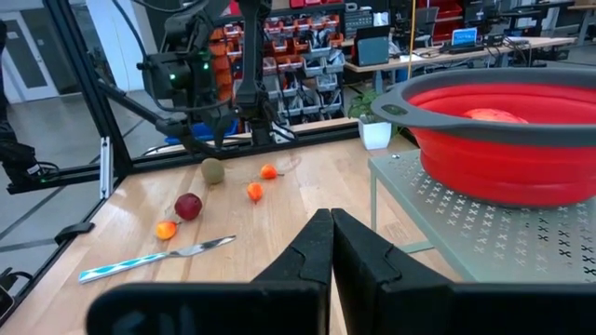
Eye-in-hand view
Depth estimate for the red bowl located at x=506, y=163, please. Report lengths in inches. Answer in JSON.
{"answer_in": 8.1}
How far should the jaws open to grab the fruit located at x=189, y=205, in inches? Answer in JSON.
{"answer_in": 1.8}
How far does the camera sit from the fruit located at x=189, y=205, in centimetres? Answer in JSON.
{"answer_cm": 54.5}
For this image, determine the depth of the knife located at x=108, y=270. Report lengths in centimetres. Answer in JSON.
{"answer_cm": 45.0}
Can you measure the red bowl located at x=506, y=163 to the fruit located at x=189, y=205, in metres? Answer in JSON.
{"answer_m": 0.486}
